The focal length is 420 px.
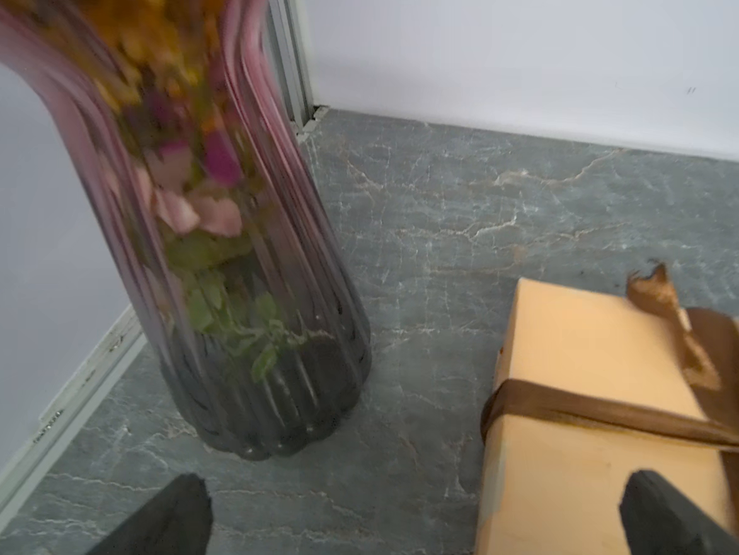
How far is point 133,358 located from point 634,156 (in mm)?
424

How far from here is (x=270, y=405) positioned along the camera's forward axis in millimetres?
207

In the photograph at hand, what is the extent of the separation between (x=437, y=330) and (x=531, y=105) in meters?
0.294

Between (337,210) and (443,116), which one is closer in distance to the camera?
(337,210)

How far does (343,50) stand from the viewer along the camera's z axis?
46.9 cm

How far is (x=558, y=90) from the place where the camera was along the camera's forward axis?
16.39 inches

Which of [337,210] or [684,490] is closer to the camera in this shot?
[684,490]

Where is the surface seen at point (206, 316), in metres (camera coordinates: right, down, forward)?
(-0.064, 0.014, 0.176)

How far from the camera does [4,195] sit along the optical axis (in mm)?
261

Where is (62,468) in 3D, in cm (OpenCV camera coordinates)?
(-15.8, 9.2, 23.9)

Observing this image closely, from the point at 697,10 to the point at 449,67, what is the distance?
0.733 feet

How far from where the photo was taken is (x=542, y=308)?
190 millimetres

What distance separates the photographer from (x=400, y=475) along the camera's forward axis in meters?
0.216

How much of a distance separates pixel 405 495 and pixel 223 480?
0.092 metres

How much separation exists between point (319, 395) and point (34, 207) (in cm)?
21.1

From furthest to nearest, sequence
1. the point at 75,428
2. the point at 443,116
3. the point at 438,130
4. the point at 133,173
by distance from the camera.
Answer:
1. the point at 443,116
2. the point at 438,130
3. the point at 75,428
4. the point at 133,173

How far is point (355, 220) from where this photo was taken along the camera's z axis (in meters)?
0.341

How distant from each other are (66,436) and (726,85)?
1.859ft

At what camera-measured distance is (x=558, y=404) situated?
16.2cm

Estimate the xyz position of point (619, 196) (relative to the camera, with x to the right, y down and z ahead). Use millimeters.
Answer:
(207, -63, 331)

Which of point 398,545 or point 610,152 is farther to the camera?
point 610,152

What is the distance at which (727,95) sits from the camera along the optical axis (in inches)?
14.38

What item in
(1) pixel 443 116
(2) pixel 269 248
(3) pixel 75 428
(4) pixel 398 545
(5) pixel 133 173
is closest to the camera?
(5) pixel 133 173
